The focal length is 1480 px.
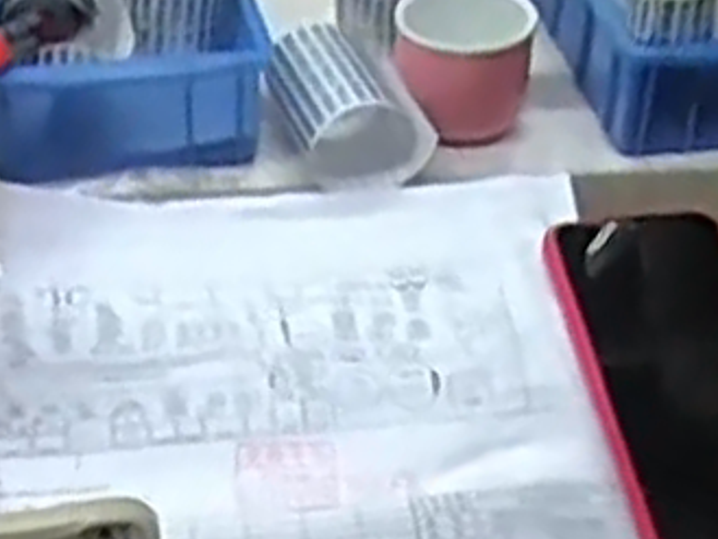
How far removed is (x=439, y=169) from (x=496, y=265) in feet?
0.234

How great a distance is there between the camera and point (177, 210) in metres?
0.621

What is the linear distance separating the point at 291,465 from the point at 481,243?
0.444 feet

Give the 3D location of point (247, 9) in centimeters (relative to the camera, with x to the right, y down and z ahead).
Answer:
(-5.0, -11.7, 66.6)

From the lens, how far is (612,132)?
2.261 ft

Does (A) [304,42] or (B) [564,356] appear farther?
(A) [304,42]

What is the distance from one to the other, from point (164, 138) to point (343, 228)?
95 millimetres

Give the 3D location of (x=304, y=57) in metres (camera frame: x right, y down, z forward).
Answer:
(-0.025, -0.095, 0.667)

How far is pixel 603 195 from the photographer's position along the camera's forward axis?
651 millimetres

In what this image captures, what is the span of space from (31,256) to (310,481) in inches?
5.82

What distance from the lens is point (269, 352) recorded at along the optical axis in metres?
0.571

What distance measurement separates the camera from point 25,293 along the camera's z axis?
0.579 metres

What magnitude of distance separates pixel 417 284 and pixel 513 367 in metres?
0.054

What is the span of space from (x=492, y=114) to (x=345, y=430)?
0.191 meters

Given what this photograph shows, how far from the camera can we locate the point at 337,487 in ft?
1.796

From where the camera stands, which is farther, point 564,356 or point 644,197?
point 644,197

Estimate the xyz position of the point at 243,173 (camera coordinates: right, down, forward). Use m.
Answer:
(-0.052, -0.043, 0.664)

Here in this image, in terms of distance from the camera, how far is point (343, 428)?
1.839 ft

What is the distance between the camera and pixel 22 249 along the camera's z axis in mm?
592

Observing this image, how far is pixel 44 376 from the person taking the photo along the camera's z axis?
0.558 meters
